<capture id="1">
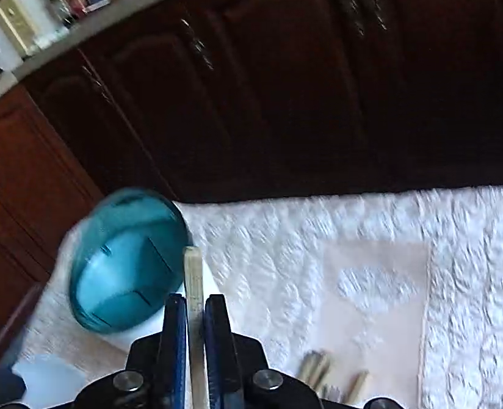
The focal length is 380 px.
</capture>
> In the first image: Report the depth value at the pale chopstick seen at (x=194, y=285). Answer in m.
0.120 m
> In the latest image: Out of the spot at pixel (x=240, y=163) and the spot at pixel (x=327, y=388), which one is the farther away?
the spot at pixel (x=240, y=163)
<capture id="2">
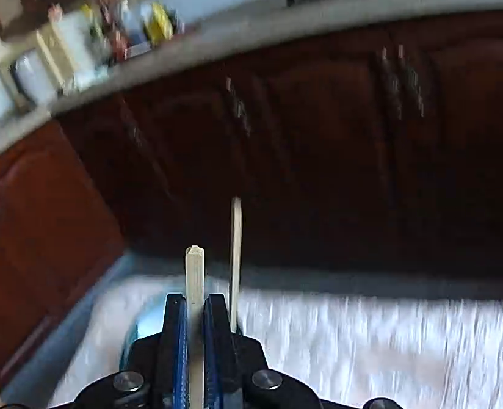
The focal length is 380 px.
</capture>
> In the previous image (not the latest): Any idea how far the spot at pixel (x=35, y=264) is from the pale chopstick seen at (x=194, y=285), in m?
1.398 m
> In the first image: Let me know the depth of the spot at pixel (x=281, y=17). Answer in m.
0.788 m
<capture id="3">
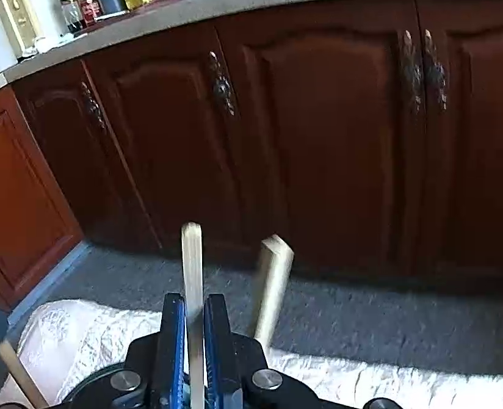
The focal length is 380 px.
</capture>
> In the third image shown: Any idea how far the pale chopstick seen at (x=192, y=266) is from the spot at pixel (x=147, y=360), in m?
0.040 m
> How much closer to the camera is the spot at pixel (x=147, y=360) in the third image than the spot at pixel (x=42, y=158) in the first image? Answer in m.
1.201 m
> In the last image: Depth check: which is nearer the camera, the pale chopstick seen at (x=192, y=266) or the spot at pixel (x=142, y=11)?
the pale chopstick seen at (x=192, y=266)
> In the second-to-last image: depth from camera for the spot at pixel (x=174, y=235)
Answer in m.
1.431 m
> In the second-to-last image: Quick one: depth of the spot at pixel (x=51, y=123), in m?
1.274 m
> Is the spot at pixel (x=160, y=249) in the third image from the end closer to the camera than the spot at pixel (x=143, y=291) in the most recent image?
yes
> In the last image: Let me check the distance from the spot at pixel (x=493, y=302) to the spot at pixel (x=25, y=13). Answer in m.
1.768 m
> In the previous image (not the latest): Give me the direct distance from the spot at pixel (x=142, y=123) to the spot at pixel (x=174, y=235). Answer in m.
0.478 m
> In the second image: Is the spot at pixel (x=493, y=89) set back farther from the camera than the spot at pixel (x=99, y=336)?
yes
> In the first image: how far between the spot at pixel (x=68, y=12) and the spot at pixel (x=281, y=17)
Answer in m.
0.940 m
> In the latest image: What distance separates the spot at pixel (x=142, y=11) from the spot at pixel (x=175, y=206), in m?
0.573 m
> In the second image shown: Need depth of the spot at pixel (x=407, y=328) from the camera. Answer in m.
0.336 m
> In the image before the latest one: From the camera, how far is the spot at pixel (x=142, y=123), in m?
1.142 m
